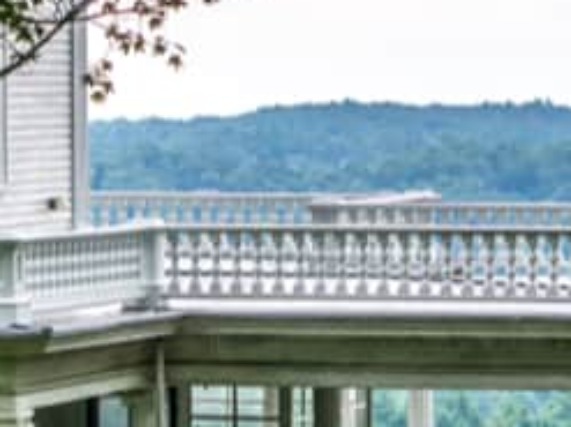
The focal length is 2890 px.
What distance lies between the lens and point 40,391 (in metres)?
22.5

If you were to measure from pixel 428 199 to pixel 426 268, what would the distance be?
5854 mm

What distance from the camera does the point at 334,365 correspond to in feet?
78.5

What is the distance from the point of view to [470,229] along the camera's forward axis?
23801 mm

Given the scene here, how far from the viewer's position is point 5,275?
22.0 m

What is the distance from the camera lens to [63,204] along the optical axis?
2965cm

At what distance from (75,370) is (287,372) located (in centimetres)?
204

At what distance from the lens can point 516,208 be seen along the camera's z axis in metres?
29.7

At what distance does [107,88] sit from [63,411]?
10.7m

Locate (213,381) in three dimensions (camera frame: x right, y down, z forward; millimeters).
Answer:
(-595, 1409, 24207)

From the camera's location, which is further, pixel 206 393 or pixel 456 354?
pixel 206 393

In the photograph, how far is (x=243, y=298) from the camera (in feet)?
80.0

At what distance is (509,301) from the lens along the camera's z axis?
23.6 m

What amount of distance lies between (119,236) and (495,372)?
130 inches

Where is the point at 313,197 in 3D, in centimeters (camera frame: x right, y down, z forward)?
(29, -17, 3031)

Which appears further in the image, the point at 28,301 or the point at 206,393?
the point at 206,393

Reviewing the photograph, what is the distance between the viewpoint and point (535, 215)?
29781mm

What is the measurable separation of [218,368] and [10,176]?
5.09m

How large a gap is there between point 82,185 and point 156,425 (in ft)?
20.1

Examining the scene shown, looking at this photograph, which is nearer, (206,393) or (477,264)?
(477,264)

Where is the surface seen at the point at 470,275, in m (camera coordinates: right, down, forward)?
(1.52, 0.52, 23.81)
